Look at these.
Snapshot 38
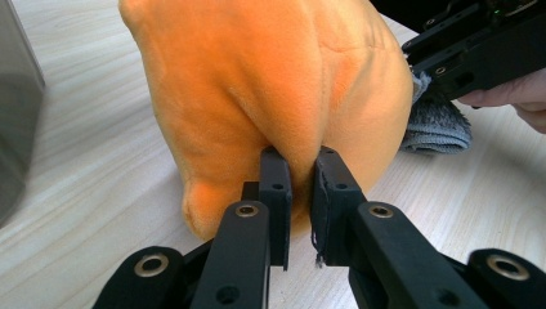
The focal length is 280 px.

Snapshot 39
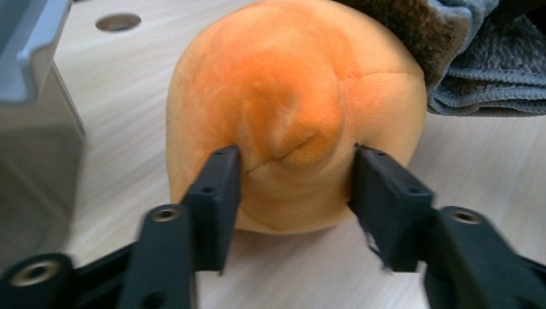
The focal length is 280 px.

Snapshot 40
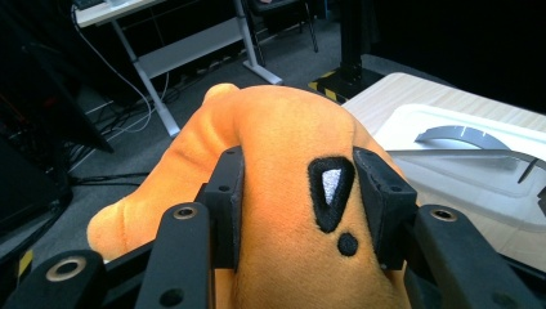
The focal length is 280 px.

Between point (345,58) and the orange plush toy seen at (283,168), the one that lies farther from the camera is point (345,58).
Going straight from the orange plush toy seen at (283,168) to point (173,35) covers 200 cm.
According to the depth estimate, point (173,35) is 181 cm from the camera.
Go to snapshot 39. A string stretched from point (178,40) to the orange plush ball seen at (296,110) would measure 27 cm.
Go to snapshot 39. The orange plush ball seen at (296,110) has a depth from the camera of 9 cm.
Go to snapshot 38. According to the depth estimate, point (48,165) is 15 cm from the camera.
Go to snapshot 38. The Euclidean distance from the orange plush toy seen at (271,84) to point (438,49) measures 16 cm.
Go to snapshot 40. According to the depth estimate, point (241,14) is 186 cm from the camera.
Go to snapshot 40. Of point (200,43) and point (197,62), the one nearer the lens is point (200,43).
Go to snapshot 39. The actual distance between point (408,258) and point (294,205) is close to 4 cm.
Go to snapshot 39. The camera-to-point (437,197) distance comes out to 19 cm.
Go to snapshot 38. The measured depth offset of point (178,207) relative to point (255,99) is 6 cm.
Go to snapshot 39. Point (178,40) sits 31 cm from the camera.
